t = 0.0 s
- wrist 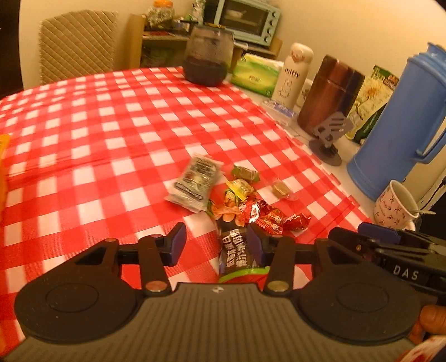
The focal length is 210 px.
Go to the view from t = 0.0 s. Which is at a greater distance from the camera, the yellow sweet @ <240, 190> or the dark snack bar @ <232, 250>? yellow sweet
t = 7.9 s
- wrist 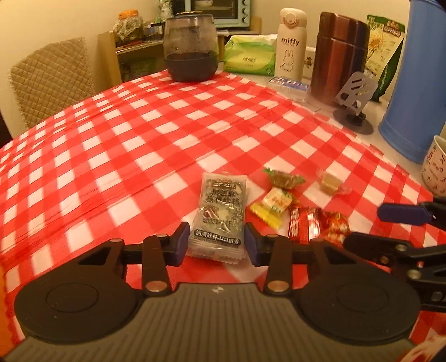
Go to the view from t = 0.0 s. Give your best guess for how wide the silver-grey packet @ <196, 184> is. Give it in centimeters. 4.0
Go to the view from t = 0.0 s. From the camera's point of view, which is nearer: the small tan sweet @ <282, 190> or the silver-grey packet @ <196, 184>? silver-grey packet
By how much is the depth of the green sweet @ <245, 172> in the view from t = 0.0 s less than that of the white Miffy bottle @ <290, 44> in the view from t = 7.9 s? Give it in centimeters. 8.6
